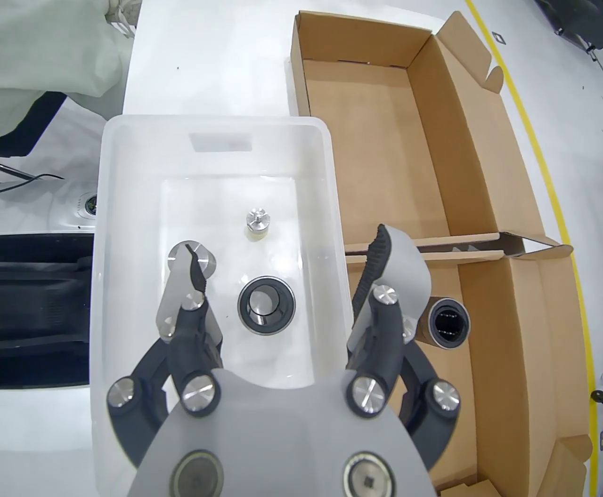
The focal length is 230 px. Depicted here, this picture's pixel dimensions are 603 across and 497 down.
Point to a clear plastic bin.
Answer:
[213, 123]

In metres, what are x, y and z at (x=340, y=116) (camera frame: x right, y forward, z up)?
(0.065, 0.336, 0.186)

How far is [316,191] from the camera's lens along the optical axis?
0.240 m

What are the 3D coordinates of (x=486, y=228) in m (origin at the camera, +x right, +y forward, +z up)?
(0.240, 0.276, 0.015)

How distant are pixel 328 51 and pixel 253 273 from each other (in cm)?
35.6

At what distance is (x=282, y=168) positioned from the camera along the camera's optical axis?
29.0cm

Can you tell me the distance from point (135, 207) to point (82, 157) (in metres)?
0.892

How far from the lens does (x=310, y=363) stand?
0.264 metres

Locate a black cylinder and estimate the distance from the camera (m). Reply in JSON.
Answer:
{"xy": [449, 324], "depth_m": 0.238}

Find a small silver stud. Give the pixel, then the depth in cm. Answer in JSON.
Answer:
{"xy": [257, 222], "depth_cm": 23.7}

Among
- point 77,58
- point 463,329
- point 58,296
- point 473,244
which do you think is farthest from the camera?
point 58,296

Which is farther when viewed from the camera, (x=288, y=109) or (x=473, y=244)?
(x=288, y=109)

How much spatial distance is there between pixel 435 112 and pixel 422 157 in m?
0.070

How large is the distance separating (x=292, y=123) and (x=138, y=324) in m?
0.265

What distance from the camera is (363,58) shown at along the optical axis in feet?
1.160

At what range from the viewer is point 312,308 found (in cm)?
27.6

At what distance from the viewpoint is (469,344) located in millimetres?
298

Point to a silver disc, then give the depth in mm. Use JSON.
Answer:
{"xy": [210, 264], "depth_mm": 237}

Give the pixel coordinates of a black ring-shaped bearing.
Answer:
(267, 304)

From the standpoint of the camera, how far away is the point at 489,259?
10.34 inches

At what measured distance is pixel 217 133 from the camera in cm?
21.5

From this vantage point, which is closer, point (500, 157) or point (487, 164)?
point (487, 164)
